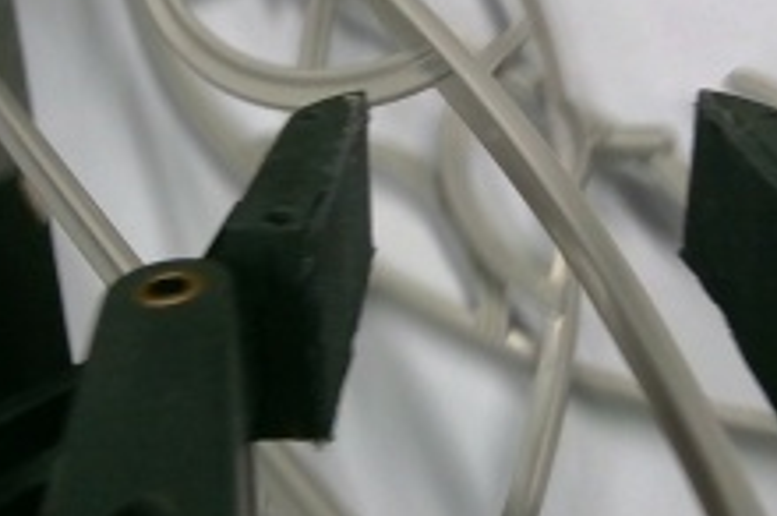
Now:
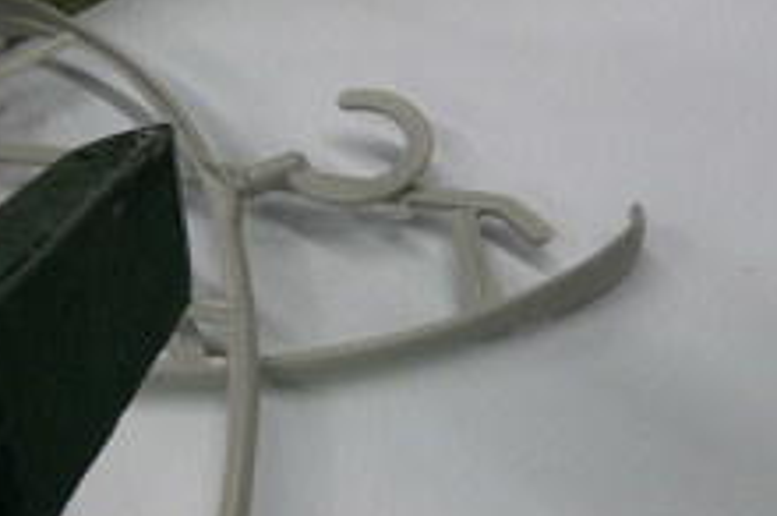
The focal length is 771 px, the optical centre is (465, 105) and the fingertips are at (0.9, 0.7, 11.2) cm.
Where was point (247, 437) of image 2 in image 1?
[551, 441]
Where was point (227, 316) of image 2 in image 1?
[550, 298]
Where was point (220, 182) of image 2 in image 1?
[572, 128]
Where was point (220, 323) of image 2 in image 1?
[541, 302]
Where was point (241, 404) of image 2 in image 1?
[545, 409]
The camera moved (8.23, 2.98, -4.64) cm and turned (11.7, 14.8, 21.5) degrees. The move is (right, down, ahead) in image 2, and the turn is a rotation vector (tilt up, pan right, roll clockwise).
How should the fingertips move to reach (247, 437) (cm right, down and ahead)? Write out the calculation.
In image 1: (551, 441)
Lens distortion: small
With the camera's turn undone = (551, 441) rotated by (-11.7, -14.8, -21.5) degrees = (514, 614)
Shift in x = 514 - 247 = 267 px
Pixels from centre = 514 - 465 = 49 px
Depth = (focal length * move right - pixels from centre * move ahead) / shift = (771 * 8.23 - 49 * (-4.64)) / 267 = (6345.33 - (-227.36)) / 267 = 6572.69 / 267 = 24.6 cm
Right of the camera = (x - centre x) * depth / focal length = (247 - 465) * 24.6 / 771 = -7.0 cm
Down from the camera = (y - centre y) * depth / focal length = (437 - 105) * 24.6 / 771 = 10.6 cm
From the fingertips = (right, down, depth) - fingertips = (-7.0, 10.6, 24.6) - (0.9, 0.7, 11.2) = (-7.9, 9.9, 13.4) cm
Would the fingertips close on that exact spot? no
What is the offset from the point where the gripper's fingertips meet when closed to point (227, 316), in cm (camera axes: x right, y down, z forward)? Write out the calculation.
In image 1: (550, 298)
Lens distortion: small
With the camera's turn undone = (550, 298) rotated by (-11.7, -14.8, -21.5) degrees = (453, 461)
Shift in x = 453 - 227 = 226 px
Pixels from centre = 453 - 465 = -12 px
Depth = (focal length * move right - pixels from centre * move ahead) / shift = (771 * 8.23 - (-12) * (-4.64)) / 226 = (6345.33 - 55.68) / 226 = 6289.65 / 226 = 27.8 cm
Right of the camera = (x - centre x) * depth / focal length = (227 - 465) * 27.8 / 771 = -8.6 cm
Down from the camera = (y - centre y) * depth / focal length = (316 - 105) * 27.8 / 771 = 7.6 cm
From the fingertips = (right, down, depth) - fingertips = (-8.6, 7.6, 27.8) - (0.9, 0.7, 11.2) = (-9.5, 6.9, 16.6) cm
Would the fingertips close on that exact spot? no
